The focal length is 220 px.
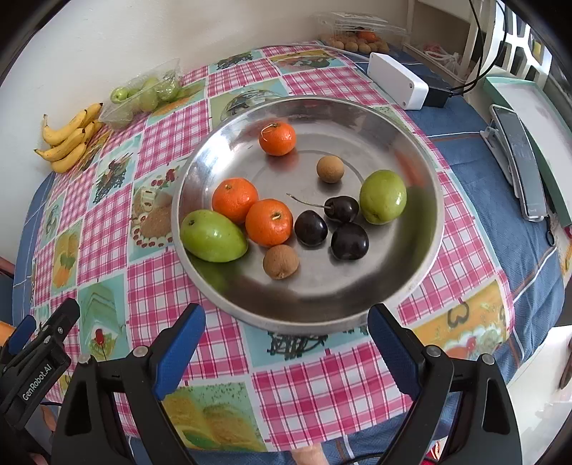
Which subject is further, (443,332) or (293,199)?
(293,199)

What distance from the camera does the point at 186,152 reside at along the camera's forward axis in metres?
0.24

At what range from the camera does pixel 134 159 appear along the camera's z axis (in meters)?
0.27

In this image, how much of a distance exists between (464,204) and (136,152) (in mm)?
456

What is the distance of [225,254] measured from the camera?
161 millimetres

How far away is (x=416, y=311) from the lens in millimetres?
148

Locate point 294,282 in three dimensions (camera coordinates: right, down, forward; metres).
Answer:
(0.007, 0.029, 0.172)

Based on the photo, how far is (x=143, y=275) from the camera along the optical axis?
19.5cm

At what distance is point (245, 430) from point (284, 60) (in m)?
0.53

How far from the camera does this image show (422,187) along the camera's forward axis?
163mm

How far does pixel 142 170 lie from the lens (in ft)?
0.82

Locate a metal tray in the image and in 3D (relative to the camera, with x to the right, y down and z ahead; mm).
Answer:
(411, 258), at (96, 9, 146)

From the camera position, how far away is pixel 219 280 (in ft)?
0.53

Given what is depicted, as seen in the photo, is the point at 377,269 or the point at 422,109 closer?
the point at 377,269

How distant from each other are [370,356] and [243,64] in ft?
1.66

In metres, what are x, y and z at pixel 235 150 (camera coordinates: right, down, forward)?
(-0.054, -0.104, 0.221)

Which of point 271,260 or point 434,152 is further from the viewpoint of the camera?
point 434,152

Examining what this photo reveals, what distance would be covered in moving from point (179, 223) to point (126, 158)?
235 mm
